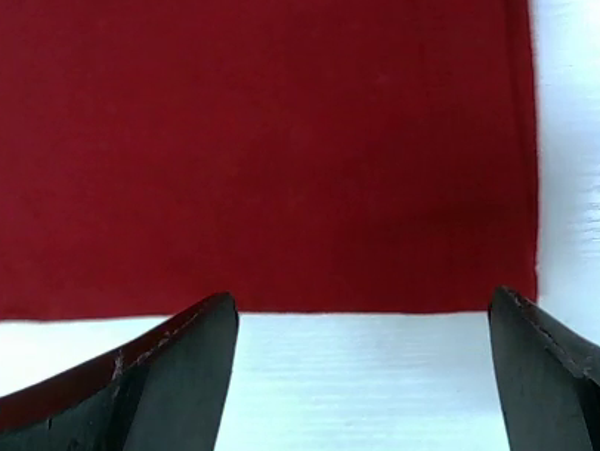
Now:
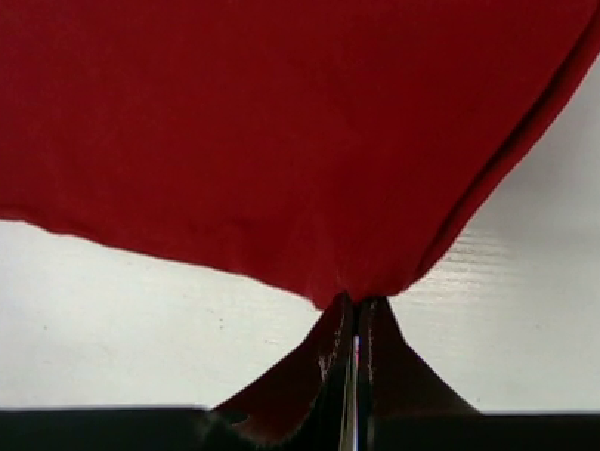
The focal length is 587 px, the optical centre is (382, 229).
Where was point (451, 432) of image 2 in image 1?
on the gripper
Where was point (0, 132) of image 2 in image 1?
out of view
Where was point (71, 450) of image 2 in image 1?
on the gripper
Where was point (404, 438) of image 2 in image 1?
on the gripper
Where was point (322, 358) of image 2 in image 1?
on the gripper
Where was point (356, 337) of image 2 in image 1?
on the gripper
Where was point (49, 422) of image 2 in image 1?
on the gripper
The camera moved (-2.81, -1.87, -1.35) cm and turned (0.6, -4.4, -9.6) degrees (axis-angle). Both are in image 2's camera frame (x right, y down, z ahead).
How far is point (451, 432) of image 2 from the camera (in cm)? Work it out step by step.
Same point in image 1: it moves with the camera, so can't triangulate
Depth: about 3.3 cm
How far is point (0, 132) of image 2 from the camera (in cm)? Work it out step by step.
Same point in image 1: out of view, so can't triangulate
Depth: about 25.5 cm
